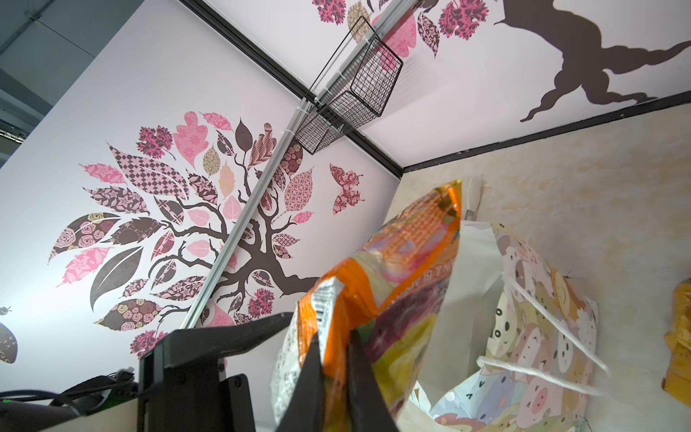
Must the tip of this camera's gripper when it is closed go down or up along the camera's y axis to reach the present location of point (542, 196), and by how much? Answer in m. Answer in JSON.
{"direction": "up", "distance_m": 0.067}

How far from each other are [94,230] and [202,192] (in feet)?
0.833

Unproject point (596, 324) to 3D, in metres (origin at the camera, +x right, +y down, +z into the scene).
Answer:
(0.345, 0.149, 0.319)

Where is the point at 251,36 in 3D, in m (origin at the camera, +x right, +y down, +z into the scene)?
(-0.258, -0.482, 0.741)

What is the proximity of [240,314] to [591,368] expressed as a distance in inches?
29.77

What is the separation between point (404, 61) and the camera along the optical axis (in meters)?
0.597

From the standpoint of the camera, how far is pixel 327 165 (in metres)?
0.883

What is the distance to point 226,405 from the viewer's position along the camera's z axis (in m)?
0.176

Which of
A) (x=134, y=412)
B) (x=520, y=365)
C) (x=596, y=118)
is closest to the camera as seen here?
(x=134, y=412)

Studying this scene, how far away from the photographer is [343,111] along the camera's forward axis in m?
0.822

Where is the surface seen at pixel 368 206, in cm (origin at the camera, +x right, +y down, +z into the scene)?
(12.9, 0.4, 95.0)

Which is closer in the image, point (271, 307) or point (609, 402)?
point (609, 402)

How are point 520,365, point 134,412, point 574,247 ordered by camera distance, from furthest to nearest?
point 574,247, point 520,365, point 134,412

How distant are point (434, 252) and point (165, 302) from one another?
0.784 meters

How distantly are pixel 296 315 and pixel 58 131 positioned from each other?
0.825 m

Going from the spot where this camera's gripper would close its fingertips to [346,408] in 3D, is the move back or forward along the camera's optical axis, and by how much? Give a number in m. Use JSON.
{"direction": "back", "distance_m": 0.025}

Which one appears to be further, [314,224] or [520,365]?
[314,224]

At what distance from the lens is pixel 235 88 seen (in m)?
0.753

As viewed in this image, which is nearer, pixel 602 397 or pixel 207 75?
pixel 602 397

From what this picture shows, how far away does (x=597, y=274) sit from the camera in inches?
14.40

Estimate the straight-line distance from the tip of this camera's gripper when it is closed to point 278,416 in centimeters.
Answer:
2.8

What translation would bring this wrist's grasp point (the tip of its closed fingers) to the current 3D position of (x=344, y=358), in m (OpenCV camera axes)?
(0.004, -0.006, -0.020)

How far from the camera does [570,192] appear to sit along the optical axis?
445 mm

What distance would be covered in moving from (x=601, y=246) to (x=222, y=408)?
54.1 cm

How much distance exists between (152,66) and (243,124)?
0.864ft

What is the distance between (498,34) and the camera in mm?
464

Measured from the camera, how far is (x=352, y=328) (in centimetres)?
8.2
